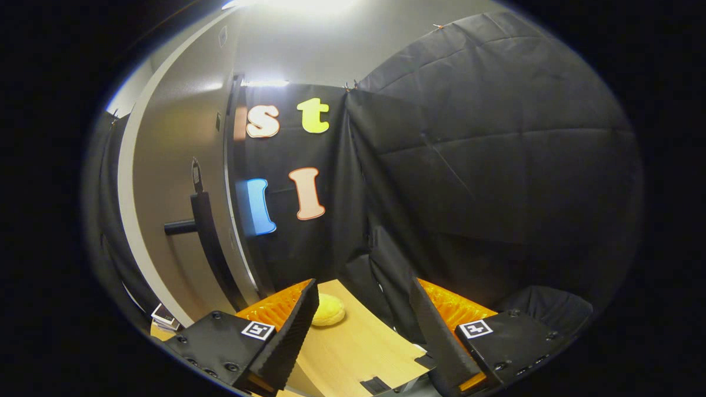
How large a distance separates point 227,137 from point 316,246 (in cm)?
85.5

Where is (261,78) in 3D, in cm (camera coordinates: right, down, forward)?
(-58.3, -84.5, 83.7)

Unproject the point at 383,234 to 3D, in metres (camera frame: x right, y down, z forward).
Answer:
(0.166, 0.228, 1.010)

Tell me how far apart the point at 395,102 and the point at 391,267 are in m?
0.940

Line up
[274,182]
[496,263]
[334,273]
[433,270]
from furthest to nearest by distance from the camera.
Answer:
[334,273] > [274,182] > [433,270] > [496,263]

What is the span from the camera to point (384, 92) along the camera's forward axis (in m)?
0.777

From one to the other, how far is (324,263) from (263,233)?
428 mm

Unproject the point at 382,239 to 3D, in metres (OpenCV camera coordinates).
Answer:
(0.159, 0.258, 1.007)

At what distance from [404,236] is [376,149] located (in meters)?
0.501

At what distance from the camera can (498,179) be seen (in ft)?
1.393

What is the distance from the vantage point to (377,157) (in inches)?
35.79

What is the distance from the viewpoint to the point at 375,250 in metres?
1.036

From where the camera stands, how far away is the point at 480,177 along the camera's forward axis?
47.4 cm

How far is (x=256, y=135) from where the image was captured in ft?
2.812

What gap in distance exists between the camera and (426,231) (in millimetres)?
739

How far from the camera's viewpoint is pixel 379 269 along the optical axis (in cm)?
102.4

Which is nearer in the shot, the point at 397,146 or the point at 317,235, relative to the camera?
the point at 397,146

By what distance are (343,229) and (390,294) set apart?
0.538 meters

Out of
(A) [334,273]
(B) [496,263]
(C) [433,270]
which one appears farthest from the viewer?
(A) [334,273]

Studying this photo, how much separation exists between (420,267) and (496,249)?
41.8 cm

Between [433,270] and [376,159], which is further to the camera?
[376,159]

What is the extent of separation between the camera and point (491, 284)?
488 millimetres
